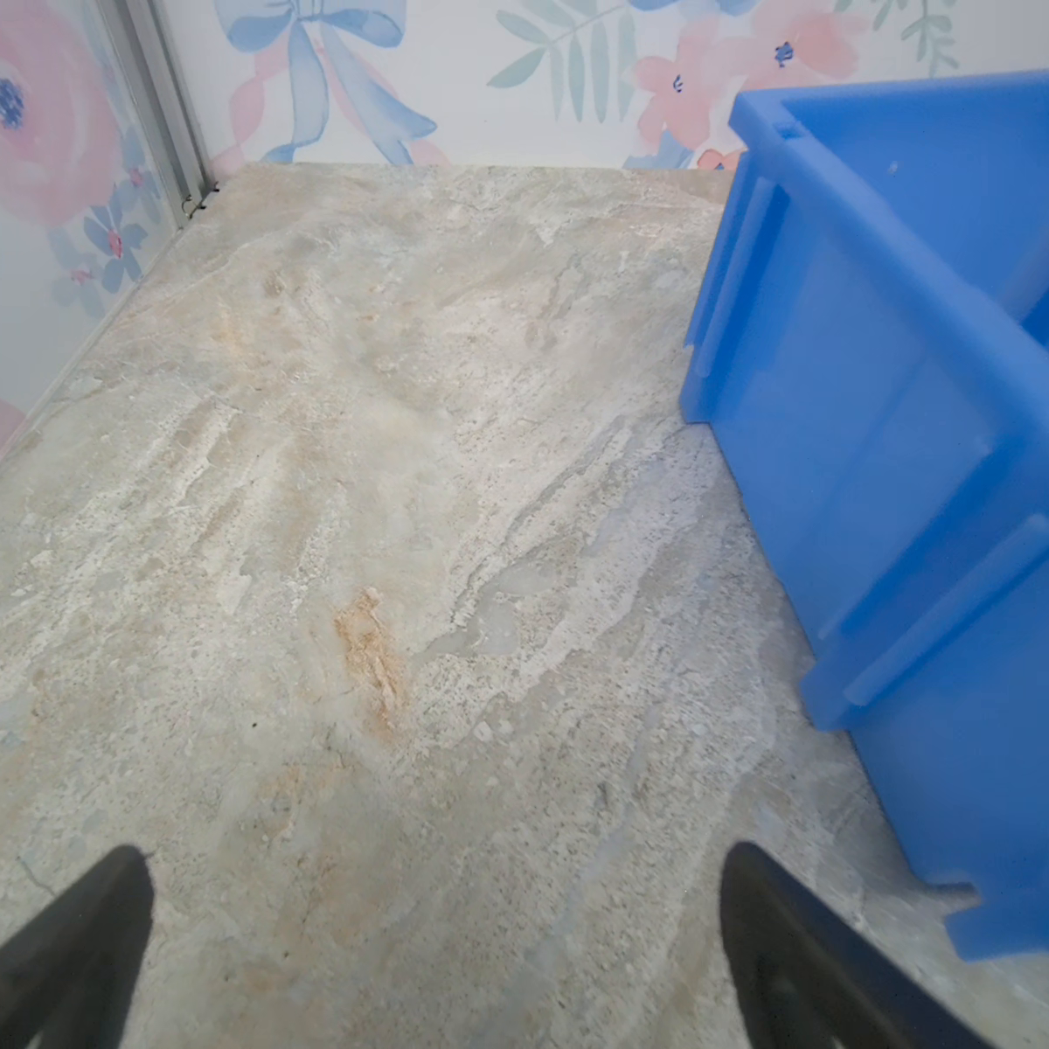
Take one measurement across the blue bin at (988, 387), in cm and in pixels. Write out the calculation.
Real size ≈ 26.1 cm
Edge pixels: (985, 77), (985, 955)
Size in the image = 955 - 77 = 878 px
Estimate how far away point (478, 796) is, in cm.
18.1
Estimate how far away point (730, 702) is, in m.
0.195
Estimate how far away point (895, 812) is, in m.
0.167
